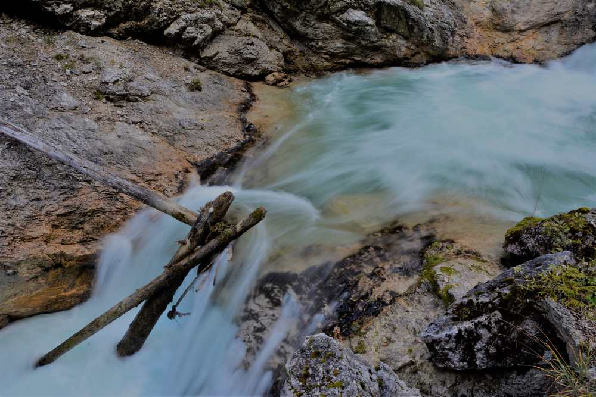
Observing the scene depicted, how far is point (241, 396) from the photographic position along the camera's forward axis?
431 cm

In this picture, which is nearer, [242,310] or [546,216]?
[242,310]

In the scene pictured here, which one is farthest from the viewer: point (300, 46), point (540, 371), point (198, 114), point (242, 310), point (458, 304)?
point (300, 46)

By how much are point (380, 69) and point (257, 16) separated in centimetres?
379

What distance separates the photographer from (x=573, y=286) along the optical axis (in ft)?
9.65

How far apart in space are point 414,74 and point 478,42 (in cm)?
258

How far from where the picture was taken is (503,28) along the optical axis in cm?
1172

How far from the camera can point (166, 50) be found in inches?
344

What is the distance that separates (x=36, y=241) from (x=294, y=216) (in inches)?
141

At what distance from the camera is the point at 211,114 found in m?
7.85

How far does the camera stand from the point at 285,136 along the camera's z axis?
8.11 metres

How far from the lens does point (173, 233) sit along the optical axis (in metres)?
5.77

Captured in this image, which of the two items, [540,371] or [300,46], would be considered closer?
[540,371]

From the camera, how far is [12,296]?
484 cm

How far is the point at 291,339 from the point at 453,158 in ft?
16.2

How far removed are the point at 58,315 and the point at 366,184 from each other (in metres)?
5.12

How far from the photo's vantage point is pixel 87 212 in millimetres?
5496

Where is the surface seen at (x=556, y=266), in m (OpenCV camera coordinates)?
(2.15, 0.57, 3.16)

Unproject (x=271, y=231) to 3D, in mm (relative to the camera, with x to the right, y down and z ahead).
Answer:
(-404, 509, 5789)

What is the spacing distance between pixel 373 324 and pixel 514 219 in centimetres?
299

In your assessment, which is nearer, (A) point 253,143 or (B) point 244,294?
(B) point 244,294

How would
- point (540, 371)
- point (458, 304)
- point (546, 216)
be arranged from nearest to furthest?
point (540, 371) < point (458, 304) < point (546, 216)

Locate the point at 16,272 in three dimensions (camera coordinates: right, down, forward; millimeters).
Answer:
(-3550, 939, 4789)
